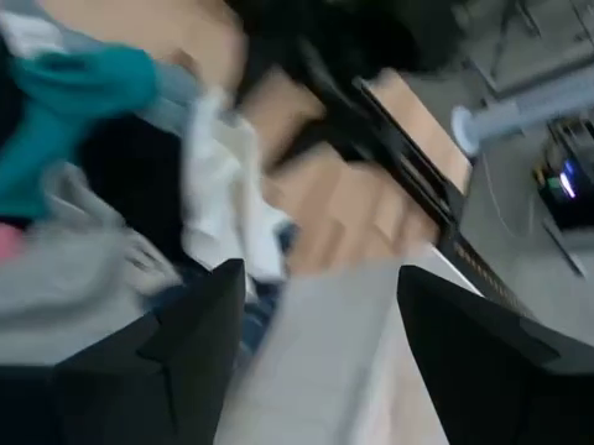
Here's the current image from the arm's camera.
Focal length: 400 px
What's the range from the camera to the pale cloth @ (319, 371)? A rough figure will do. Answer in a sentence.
From where the picture was taken, the pale cloth @ (319, 371) is about 304 mm away.
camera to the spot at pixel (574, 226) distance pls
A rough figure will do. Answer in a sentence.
From where the picture was taken, the spot at pixel (574, 226) is about 2908 mm away.
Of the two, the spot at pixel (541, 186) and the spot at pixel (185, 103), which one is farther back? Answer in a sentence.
Between the spot at pixel (541, 186) and the spot at pixel (185, 103), the object deeper in the scene is the spot at pixel (541, 186).
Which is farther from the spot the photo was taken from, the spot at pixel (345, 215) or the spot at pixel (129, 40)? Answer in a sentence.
Between the spot at pixel (345, 215) and the spot at pixel (129, 40), the more distant from the lens is the spot at pixel (345, 215).
